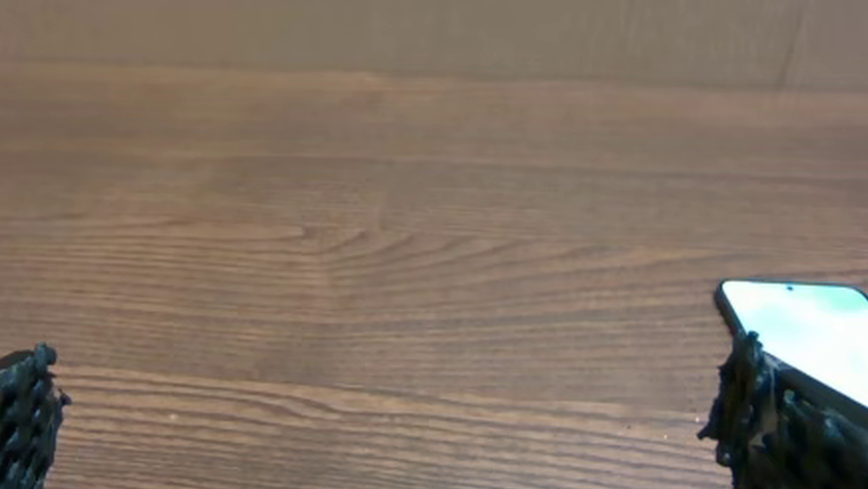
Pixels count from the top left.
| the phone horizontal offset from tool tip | Right by 227 mm |
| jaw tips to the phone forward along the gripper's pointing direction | 183 mm |
